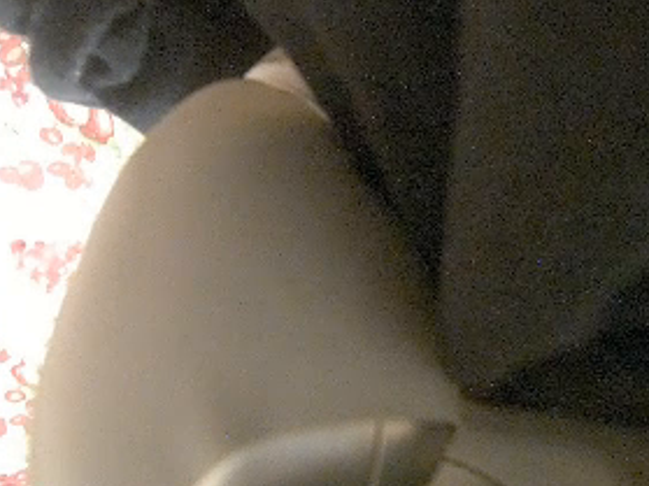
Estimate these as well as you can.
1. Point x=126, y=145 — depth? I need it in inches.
25.8 in
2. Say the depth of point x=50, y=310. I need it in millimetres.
771 mm
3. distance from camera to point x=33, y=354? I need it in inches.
31.4 in
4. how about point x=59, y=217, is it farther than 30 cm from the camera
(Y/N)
Y
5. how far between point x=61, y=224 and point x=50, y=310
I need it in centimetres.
12.7 cm
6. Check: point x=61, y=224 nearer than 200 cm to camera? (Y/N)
Y
